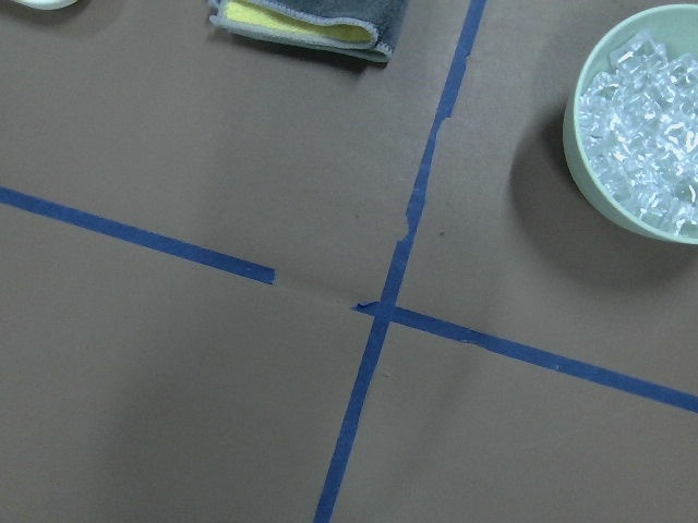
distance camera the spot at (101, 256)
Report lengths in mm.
312 mm
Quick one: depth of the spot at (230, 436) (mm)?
304 mm
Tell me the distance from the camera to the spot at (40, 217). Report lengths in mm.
314 mm
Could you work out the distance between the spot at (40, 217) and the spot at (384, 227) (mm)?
215 mm
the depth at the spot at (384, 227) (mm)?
319 mm
